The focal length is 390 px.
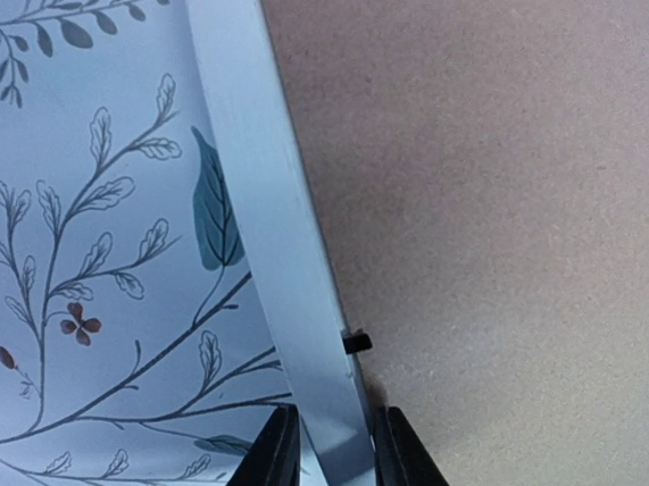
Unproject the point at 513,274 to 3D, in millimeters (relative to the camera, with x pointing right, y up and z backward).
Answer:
(52, -9, -98)

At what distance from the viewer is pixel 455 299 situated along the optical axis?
0.096 m

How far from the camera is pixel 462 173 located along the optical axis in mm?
92

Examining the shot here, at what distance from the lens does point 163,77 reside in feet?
0.282

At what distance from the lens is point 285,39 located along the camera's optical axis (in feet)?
0.273

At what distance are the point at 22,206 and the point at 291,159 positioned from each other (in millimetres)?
76

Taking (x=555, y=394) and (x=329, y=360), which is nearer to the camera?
(x=329, y=360)

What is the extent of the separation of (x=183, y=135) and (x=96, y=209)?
30 mm

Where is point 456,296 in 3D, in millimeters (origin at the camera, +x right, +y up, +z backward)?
(34, -14, -96)

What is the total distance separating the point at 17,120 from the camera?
8.0 centimetres

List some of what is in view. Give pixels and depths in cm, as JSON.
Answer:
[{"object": "board", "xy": [510, 187], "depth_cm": 9.4}, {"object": "white rail", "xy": [261, 187], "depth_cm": 8.0}]

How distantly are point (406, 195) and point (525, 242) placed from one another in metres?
0.038

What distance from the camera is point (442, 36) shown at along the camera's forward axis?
87mm

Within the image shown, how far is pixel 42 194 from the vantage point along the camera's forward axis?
8.4 centimetres

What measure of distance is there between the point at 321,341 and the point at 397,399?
3.2 centimetres

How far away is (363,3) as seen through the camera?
84 mm
